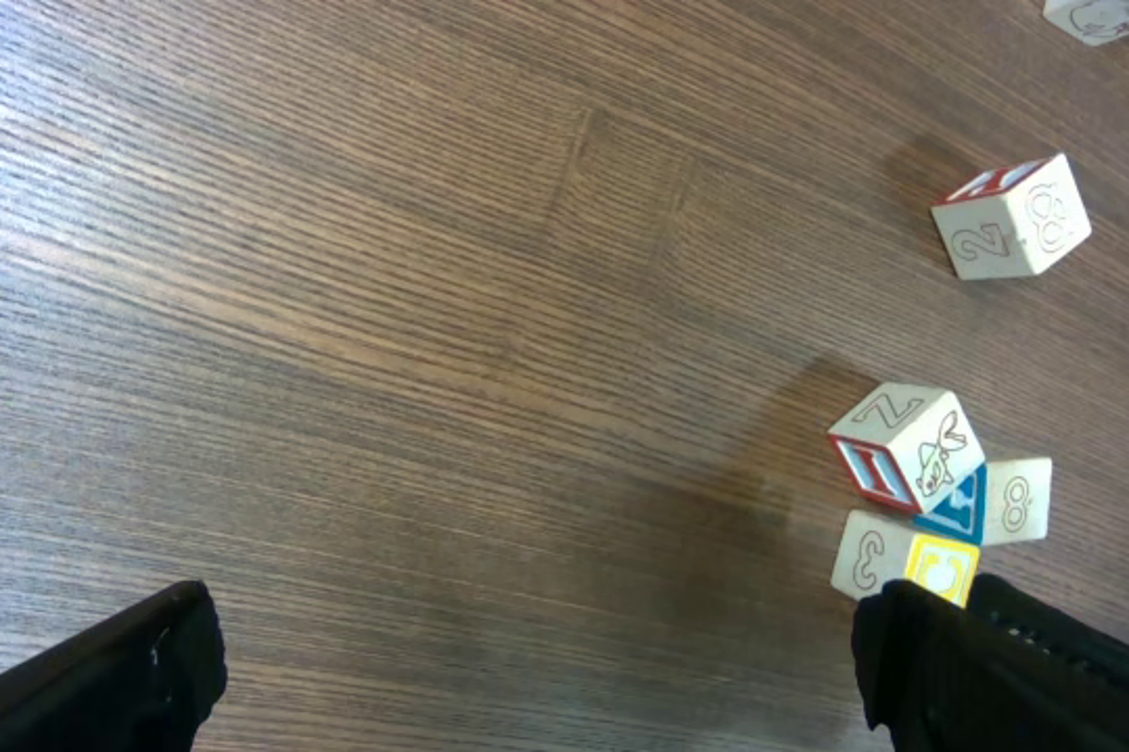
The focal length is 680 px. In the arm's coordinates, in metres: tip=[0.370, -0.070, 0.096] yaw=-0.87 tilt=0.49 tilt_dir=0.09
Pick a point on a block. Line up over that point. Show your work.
Block: pixel (1010, 220)
Where the gripper would land: (439, 471)
Gap right in the image ≈ 0.179 m
Gap up in the image ≈ 0.079 m
Image right, in the arm's axes = (cos(yaw), sin(yaw)) = (cos(-0.87), sin(-0.87)) = (0.645, -0.764)
Image up, in the arm's axes = (-sin(yaw), cos(yaw)) = (0.764, 0.645)
Move = gap right × image right + gap up × image up = 0.179 × (0.645, -0.764) + 0.079 × (0.764, 0.645) = (0.176, -0.086) m
Target = tip + move = (0.370, -0.070) + (0.176, -0.086) = (0.546, -0.156) m
Length of the move = √(0.176² + (-0.086)²) = 0.196 m
Lined up before the move (within 0.02 m)? 0.196 ≥ 0.02, so no
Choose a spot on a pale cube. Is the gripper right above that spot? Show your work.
Pale cube: pixel (889, 552)
Where the gripper would land: (439, 471)
Gap right in the image ≈ 0.142 m
Gap up in the image ≈ -0.028 m
Image right, in the arm's axes = (cos(yaw), sin(yaw)) = (cos(-0.87), sin(-0.87)) = (0.645, -0.764)
Image up, in the arm's axes = (-sin(yaw), cos(yaw)) = (0.764, 0.645)
Move = gap right × image right + gap up × image up = 0.142 × (0.645, -0.764) + (-0.028) × (0.764, 0.645) = (0.070, -0.127) m
Target = tip + move = (0.370, -0.070) + (0.070, -0.127) = (0.440, -0.197) m
Length of the move = √(0.070² + (-0.127)²) = 0.145 m
Lined up (within 0.02 m)? 0.145 ≥ 0.02, so no
